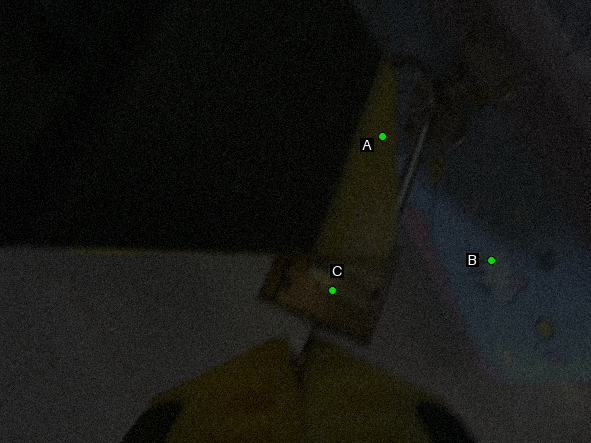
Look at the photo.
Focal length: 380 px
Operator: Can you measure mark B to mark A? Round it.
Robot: Around 3 inches
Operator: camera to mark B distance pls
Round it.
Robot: Around 5 inches
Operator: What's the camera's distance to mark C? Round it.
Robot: Around 3 inches
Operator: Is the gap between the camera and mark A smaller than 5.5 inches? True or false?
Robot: True
